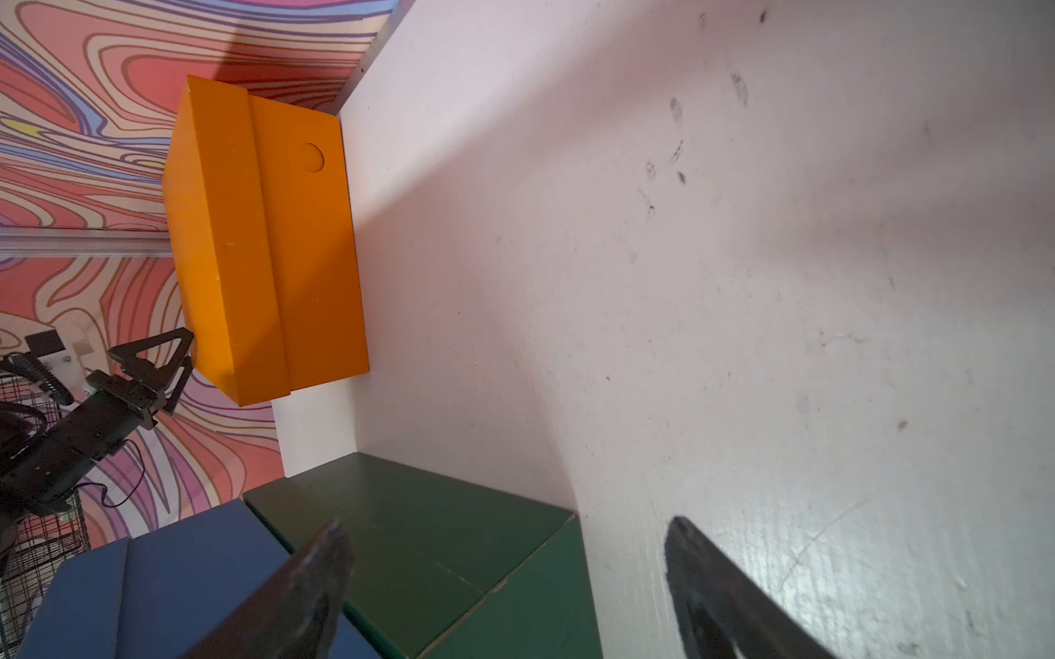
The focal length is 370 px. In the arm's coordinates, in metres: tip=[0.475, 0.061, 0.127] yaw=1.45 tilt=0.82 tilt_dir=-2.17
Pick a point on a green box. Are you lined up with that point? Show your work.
Green box: pixel (470, 577)
Going straight down, the gripper lands at: (675, 423)
Offset right in the image ≈ -0.067 m
Offset up in the image ≈ -0.072 m
Image right, in the arm's axes = (cos(yaw), sin(yaw)) = (cos(1.45), sin(1.45)) = (0.121, 0.993)
Image up, in the arm's axes = (-sin(yaw), cos(yaw)) = (-0.993, 0.121)
Move = offset right * image right + offset up * image up = -0.067 * (0.121, 0.993) + (-0.072) * (-0.993, 0.121) = (0.063, -0.075) m
Goal = tip + move = (0.475, 0.061) + (0.063, -0.075) = (0.538, -0.014) m
Distance to move = sqrt(0.063^2 + (-0.075)^2) = 0.098 m
Lined up (within 0.02 m)? 0.098 >= 0.02, so no
